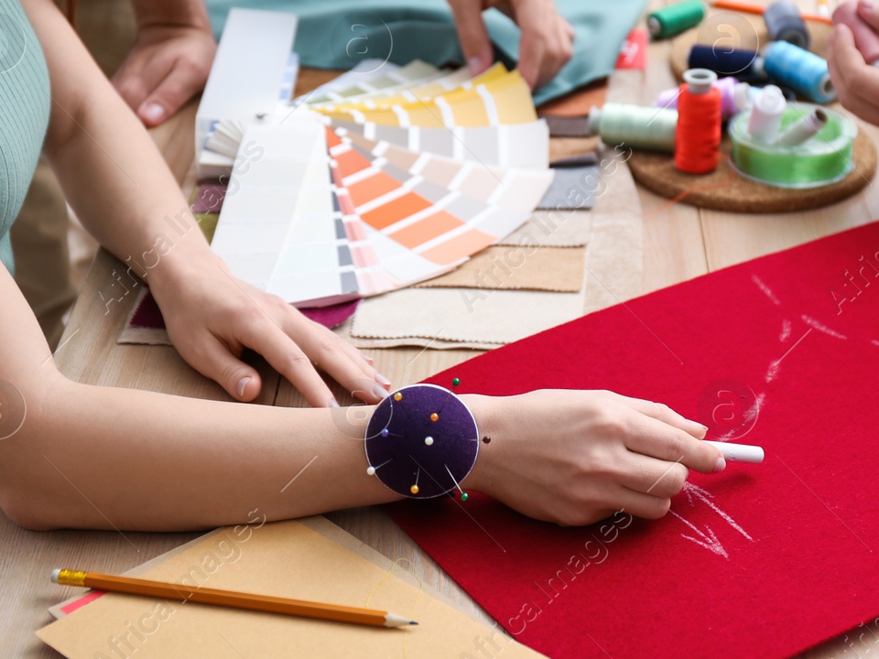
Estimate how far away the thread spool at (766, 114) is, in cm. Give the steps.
Opposite edges: (772, 84), (757, 141)
Physical size across the view ≈ 7.0 cm
Size in pixels = √((772 - 757)² + (141 - 84)²) = 59 px
Focal length ≈ 1120 px
Distance from the camera = focal length · physical size / size in pixels = 1120 · 7.0 / 59 = 132.9 cm
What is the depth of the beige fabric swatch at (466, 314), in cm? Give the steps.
Opposite edges: (357, 306), (584, 312)
Physical size across the view ≈ 22.5 cm
Size in pixels = √((584 - 357)² + (312 - 306)²) = 227 px
Distance from the camera = focal length · physical size / size in pixels = 1120 · 22.5 / 227 = 111.0 cm
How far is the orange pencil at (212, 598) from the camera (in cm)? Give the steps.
Opposite edges: (50, 575), (414, 621)
Physical size across the view ≈ 26.3 cm
Size in pixels = √((414 - 50)² + (621 - 575)²) = 367 px
Distance from the camera = focal length · physical size / size in pixels = 1120 · 26.3 / 367 = 80.3 cm
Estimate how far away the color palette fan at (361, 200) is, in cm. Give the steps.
Opposite edges: (212, 247), (551, 172)
Physical size across the view ≈ 39.2 cm
Size in pixels = √((551 - 212)² + (247 - 172)²) = 347 px
Distance from the camera = focal length · physical size / size in pixels = 1120 · 39.2 / 347 = 126.5 cm
